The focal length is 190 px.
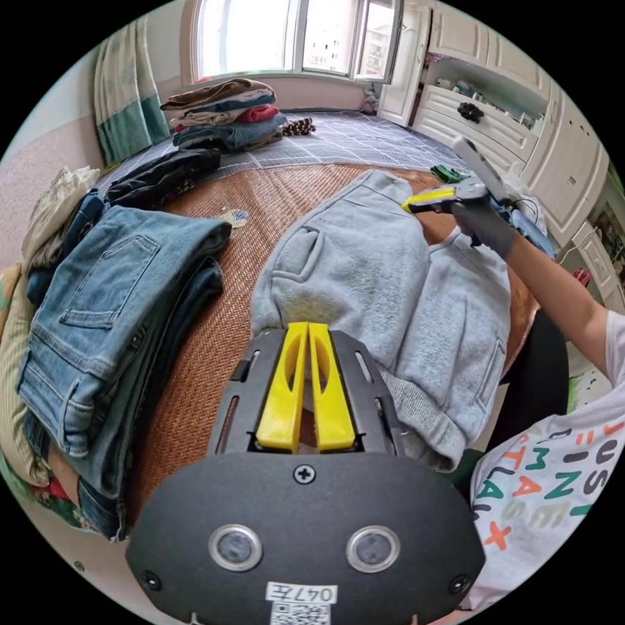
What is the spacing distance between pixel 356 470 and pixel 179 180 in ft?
2.460

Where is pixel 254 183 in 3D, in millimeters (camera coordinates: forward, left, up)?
(520, 178, 407)

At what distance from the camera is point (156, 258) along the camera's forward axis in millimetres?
247

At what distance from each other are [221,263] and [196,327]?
142 mm

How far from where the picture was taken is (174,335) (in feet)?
0.766

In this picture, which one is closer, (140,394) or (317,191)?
(140,394)

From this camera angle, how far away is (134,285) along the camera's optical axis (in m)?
0.216

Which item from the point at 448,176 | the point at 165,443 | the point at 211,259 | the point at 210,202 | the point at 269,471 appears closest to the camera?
the point at 269,471

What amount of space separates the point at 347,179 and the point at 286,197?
282mm

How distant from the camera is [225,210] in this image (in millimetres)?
441

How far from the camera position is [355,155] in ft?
2.646

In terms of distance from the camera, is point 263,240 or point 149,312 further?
point 263,240

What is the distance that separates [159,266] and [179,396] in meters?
0.189

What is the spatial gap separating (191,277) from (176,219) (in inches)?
7.14

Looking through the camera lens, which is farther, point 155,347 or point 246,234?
point 246,234

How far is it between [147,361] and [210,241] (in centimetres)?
24.3

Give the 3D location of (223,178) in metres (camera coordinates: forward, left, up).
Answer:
(0.536, 0.297, 0.464)

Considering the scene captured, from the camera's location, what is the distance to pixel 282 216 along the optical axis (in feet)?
1.416

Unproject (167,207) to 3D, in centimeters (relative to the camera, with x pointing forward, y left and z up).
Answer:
(44.5, 43.8, 32.6)

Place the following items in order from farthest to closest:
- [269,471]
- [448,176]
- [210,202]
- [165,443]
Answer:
[448,176] > [210,202] > [165,443] > [269,471]

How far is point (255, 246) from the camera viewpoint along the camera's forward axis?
372 mm

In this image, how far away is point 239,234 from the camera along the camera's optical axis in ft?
1.286

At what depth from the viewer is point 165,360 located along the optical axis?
0.725 feet
